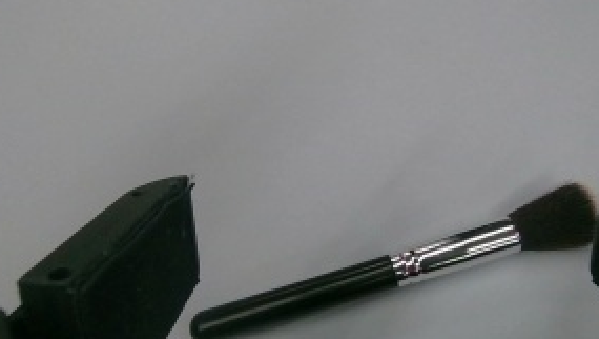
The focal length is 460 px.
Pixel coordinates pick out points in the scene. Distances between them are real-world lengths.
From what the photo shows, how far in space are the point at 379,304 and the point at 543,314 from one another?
0.186 ft

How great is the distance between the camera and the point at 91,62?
0.236 metres

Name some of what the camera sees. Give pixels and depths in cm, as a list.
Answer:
- black makeup brush (396,270): 15.6 cm

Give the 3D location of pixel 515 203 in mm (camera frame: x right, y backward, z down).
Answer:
(83, -167, 13)

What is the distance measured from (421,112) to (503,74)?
41 millimetres

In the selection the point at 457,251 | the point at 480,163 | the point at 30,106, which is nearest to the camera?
the point at 457,251

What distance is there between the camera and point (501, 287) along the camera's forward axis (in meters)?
0.156

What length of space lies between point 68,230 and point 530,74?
0.207 metres

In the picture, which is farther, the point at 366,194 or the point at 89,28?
the point at 89,28

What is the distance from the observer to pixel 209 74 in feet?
0.722

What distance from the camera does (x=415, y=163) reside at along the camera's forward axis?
18.2 centimetres

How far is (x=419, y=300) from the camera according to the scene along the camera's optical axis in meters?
0.159

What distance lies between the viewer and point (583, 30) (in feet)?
0.641

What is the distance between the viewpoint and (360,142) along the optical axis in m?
0.191

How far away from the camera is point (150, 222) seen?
0.079m

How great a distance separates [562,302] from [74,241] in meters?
0.152

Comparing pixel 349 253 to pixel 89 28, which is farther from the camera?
pixel 89 28

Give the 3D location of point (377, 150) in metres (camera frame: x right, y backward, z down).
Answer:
(0.033, -0.188, -0.008)
